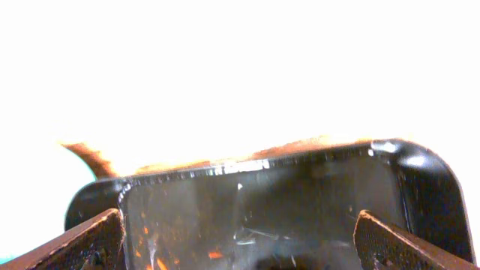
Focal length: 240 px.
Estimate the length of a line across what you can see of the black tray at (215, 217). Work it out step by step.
Actual size ≈ 18.0 cm
Opposite edges: (65, 222), (462, 199)
Size in pixels = √((462 − 65)² + (222 − 199)²) = 398 px
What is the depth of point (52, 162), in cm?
17.8
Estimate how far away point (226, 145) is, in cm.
15.5
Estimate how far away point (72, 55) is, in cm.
17.8
